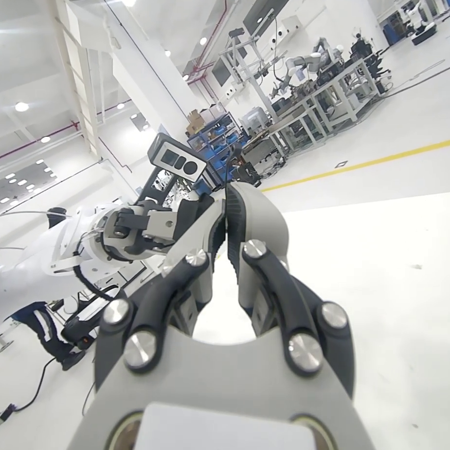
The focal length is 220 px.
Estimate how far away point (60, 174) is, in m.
6.330
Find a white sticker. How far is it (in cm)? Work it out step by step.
Pixel: (177, 437)
Edges: (138, 436), (313, 436)
Size in the image = 313 − 138 = 175 px
Actual size ≈ 3.5 cm
Depth = focal length × actual size / size in the image = 220 × 3.5 / 175 = 4.4 cm
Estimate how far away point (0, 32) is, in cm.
345.1
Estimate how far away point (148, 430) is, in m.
0.044
